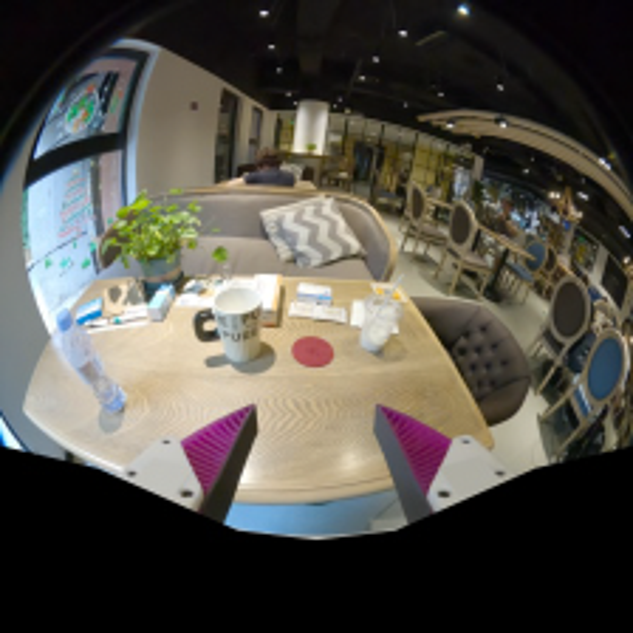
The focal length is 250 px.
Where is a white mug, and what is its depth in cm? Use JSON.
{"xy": [244, 320], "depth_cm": 40.4}
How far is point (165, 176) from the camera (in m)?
1.747
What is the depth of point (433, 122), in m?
4.031
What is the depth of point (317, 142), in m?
4.184
